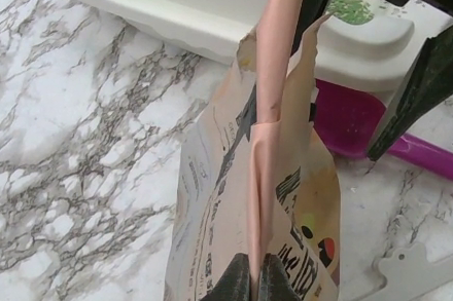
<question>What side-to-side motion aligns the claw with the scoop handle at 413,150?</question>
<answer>5.0 inches to the right</answer>
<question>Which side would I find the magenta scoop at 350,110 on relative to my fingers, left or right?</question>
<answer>right</answer>
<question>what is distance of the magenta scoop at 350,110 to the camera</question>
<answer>16.3 inches</answer>
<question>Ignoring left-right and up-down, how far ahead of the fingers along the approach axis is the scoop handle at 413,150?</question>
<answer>8.2 inches</answer>
